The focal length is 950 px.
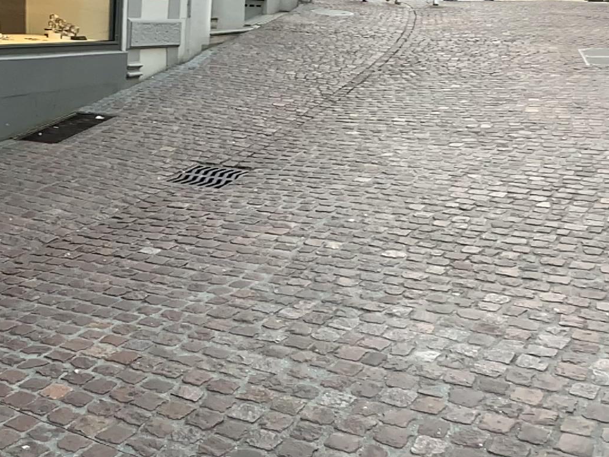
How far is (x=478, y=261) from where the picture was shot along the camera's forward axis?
4.26 meters

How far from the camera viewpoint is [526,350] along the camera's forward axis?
10.7 ft

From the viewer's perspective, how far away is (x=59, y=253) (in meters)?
4.38

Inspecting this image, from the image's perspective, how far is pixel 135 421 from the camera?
2.84 metres

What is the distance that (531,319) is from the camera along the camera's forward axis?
356 centimetres

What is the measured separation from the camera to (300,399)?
2951mm

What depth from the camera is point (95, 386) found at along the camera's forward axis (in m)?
3.07

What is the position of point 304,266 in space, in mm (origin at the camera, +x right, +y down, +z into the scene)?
(-1, 163, 4161)

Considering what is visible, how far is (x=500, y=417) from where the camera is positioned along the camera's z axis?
2830 mm

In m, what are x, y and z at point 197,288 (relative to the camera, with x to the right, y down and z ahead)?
(-0.44, 0.24, 3.88)

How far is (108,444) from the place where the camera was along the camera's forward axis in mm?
2731
